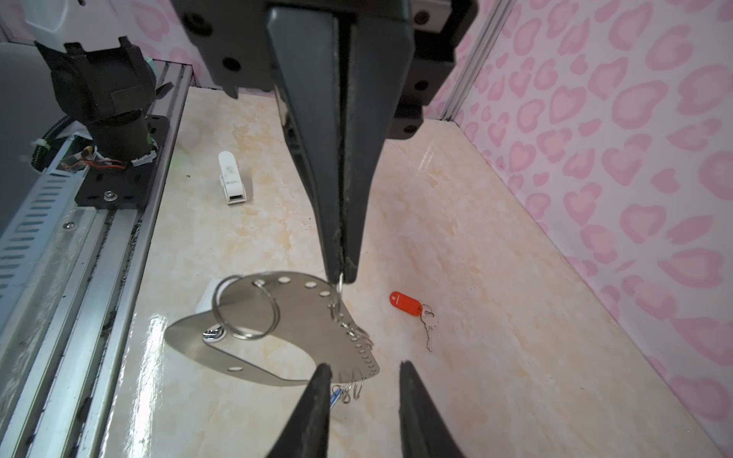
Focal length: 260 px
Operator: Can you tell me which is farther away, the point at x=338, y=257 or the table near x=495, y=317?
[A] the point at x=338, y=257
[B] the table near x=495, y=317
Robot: B
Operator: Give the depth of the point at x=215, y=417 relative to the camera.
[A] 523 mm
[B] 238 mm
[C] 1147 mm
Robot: B
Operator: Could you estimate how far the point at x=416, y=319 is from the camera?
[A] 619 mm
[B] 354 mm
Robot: B
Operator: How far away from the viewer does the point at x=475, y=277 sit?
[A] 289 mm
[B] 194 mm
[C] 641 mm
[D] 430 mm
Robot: D
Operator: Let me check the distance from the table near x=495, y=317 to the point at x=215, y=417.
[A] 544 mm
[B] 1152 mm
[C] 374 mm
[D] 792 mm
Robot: C
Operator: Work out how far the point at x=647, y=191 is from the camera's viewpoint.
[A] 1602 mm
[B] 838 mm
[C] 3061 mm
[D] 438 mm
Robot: D
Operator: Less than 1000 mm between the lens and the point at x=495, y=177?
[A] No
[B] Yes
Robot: B
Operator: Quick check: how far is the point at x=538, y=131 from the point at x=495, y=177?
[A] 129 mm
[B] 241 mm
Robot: A
